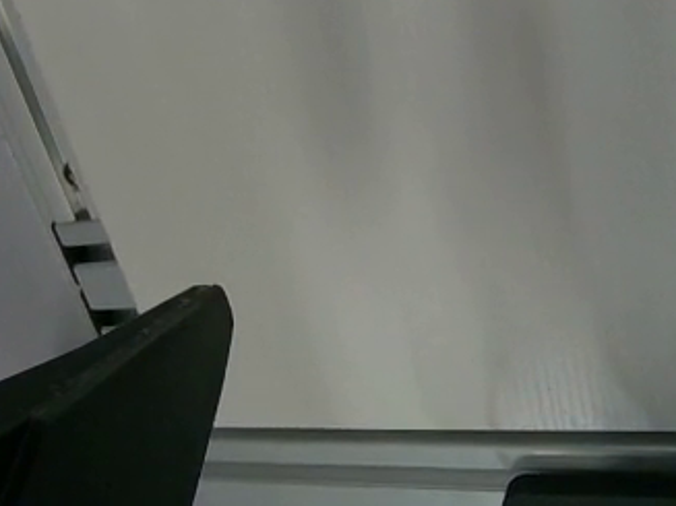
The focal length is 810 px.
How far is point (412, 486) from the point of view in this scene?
11.91 inches

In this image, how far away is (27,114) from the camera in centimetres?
31.5

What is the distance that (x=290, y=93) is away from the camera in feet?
0.803

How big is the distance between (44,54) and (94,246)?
0.289 feet

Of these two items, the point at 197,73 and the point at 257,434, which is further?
the point at 257,434

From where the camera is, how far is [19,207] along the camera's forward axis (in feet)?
1.131

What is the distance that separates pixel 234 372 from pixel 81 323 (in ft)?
0.307

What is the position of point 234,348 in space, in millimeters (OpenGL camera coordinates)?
(-37, -34, -305)

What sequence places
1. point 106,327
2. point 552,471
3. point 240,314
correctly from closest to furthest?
point 552,471 < point 240,314 < point 106,327

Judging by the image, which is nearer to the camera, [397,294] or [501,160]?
[501,160]

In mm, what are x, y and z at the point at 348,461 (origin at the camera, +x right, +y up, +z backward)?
(5, -78, -310)

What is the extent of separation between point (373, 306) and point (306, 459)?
81 millimetres

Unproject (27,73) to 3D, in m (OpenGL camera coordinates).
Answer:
(-0.110, 0.065, -0.302)

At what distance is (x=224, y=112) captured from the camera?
25.8 cm

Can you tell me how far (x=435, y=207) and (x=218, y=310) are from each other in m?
0.109

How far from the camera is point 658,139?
20.6cm

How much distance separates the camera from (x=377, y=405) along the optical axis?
0.292 meters

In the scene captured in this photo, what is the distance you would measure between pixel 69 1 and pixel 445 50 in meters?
0.123

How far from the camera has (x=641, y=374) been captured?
9.55 inches

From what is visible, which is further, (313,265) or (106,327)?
(106,327)

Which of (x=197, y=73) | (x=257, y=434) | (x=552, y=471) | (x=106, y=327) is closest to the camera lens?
(x=197, y=73)

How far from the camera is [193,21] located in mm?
246

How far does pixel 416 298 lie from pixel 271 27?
0.095m
